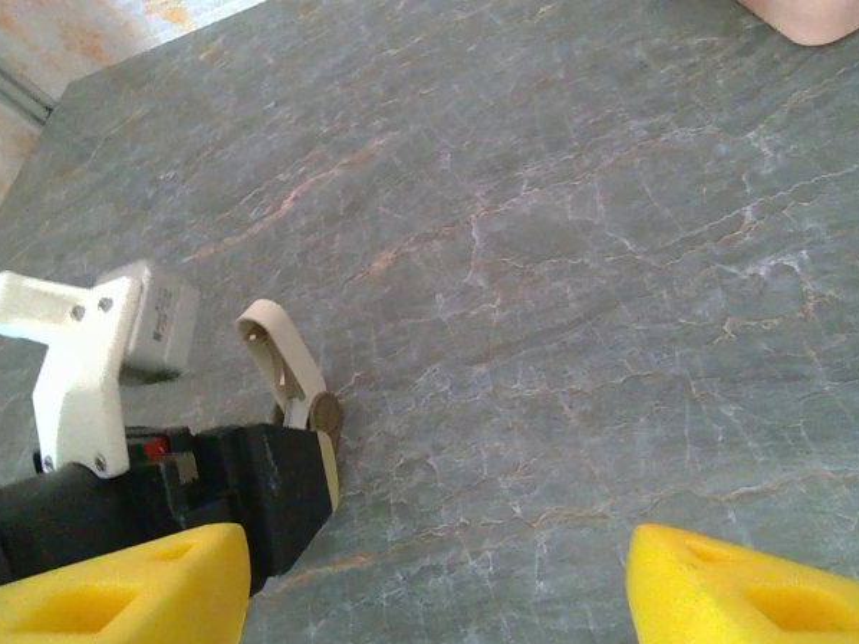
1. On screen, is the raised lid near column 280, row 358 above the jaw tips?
Yes.
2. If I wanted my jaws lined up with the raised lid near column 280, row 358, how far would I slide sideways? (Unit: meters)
0.075 meters left.
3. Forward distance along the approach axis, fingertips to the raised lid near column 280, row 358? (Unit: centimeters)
17.1 centimeters.
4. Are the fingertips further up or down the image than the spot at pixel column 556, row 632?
Up.
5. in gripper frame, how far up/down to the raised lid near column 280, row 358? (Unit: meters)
0.054 meters down.
